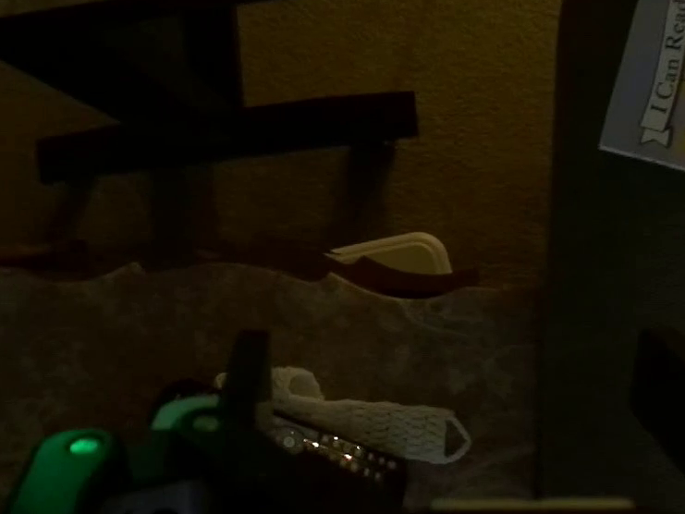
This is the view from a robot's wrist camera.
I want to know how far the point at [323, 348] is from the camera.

about 582 mm

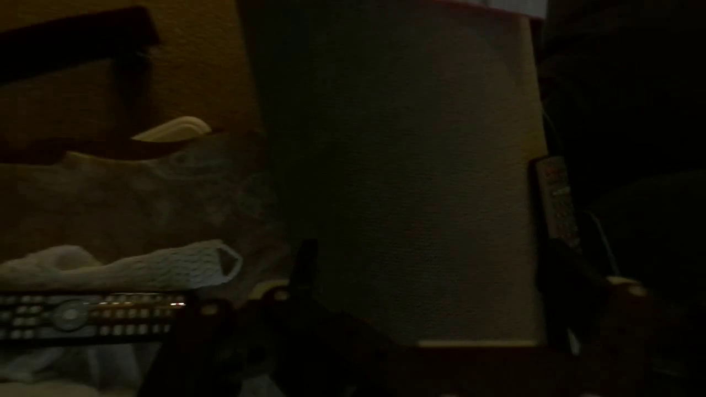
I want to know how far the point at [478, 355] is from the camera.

about 93 mm

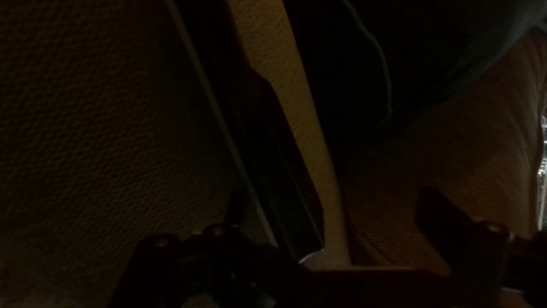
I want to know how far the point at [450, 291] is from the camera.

about 76 mm

